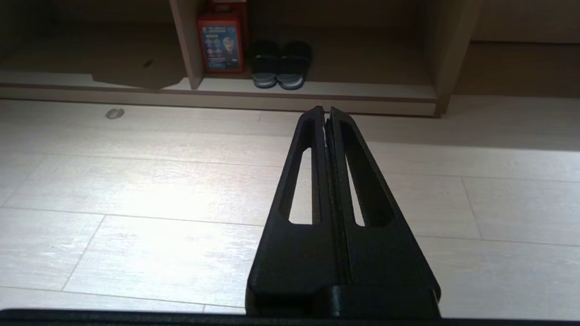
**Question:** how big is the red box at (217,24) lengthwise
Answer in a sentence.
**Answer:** The object referred to as the red box at (217,24) is roughly 19.7 centimetres long.

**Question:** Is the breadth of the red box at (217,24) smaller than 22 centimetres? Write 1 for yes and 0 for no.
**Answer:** 1

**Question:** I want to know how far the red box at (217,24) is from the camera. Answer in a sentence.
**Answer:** The red box at (217,24) sits 113.0 centimetres from the camera.

